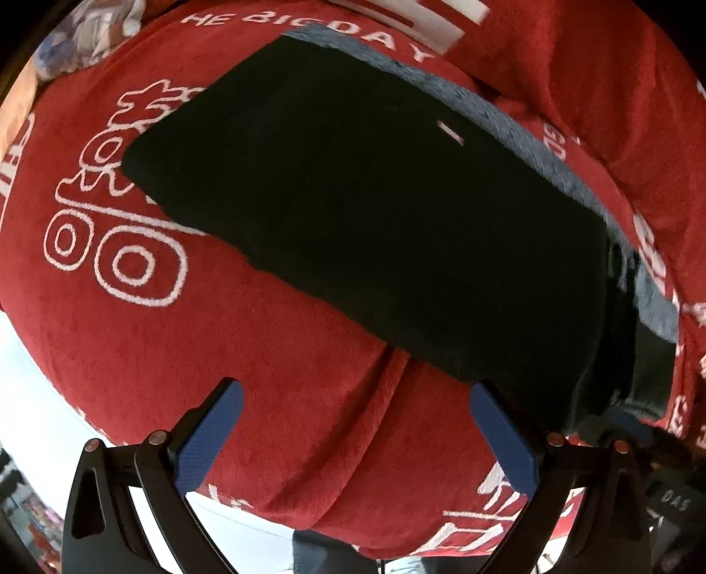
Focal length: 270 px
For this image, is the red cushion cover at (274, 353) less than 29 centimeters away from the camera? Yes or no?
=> yes
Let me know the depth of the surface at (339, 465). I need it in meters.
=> 0.162 meters
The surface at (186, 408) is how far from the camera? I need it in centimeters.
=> 13.6 centimeters
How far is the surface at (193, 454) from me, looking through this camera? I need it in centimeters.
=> 6.4 centimeters
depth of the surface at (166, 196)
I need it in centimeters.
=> 11.2 centimeters
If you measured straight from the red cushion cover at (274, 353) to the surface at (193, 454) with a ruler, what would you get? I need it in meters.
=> 0.086 meters
